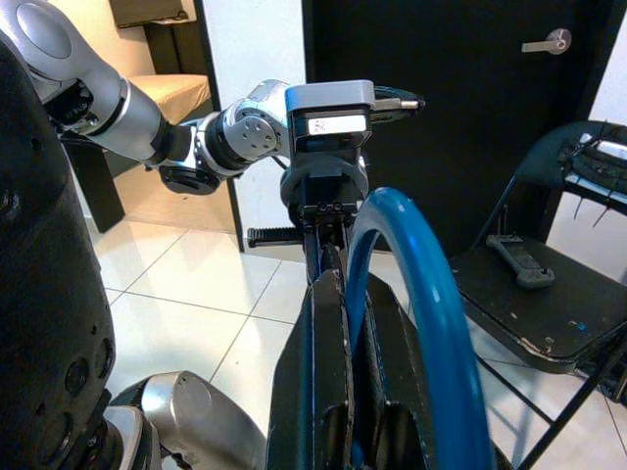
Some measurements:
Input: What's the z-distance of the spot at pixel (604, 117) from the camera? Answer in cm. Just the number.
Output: 103.0
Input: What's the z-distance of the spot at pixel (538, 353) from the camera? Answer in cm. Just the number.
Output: 76.0
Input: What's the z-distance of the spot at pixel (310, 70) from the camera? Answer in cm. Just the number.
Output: 116.8
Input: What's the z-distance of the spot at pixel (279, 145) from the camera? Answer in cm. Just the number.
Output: 36.7
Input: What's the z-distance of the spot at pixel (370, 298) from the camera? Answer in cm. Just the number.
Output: 8.1
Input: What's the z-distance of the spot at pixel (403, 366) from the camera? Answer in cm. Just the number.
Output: 6.8
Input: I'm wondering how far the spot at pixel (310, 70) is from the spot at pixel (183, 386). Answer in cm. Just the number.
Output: 98.5
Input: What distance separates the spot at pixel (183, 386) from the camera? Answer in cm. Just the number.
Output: 42.3
